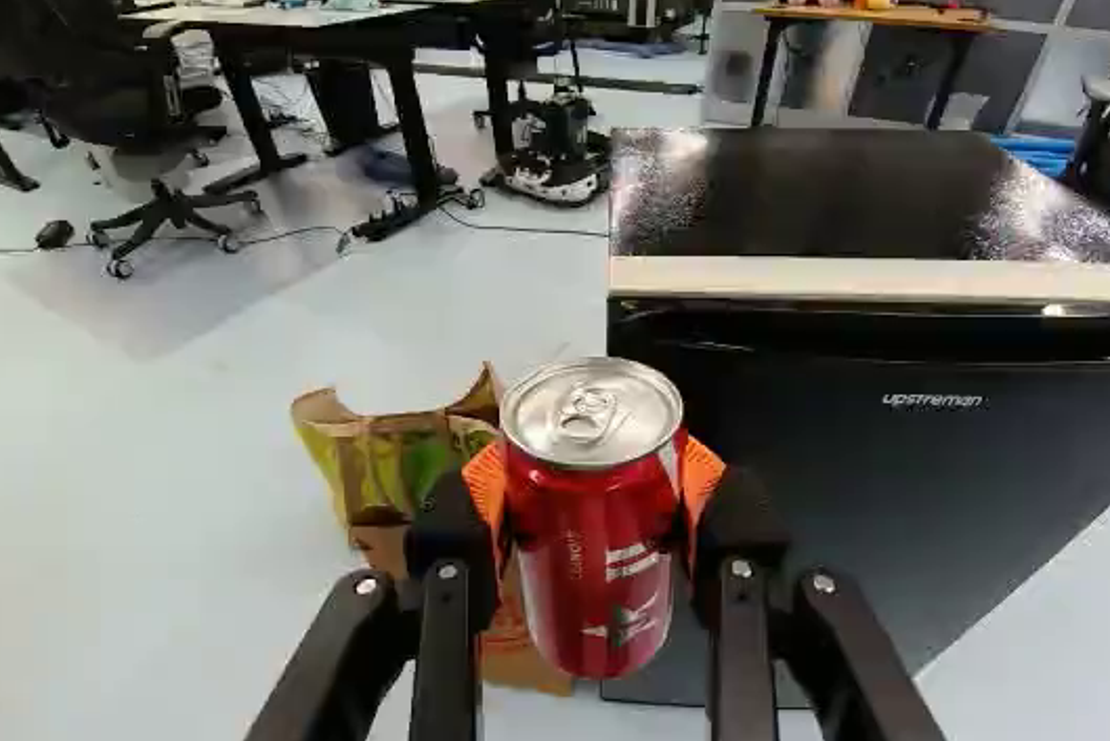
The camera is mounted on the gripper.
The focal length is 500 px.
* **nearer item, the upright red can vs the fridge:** the upright red can
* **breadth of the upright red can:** 0.048 metres
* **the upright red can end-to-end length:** 0.110 metres
